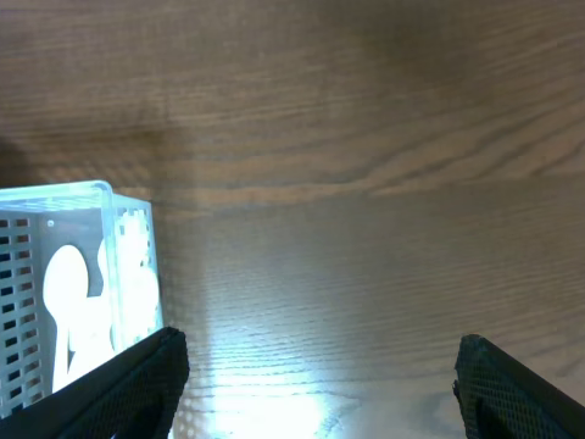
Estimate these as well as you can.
Q1. Robot, how far are your fingertips from the spoon @ column 63, row 293? Report lengths in inches. Round it.
A1. 13 in.

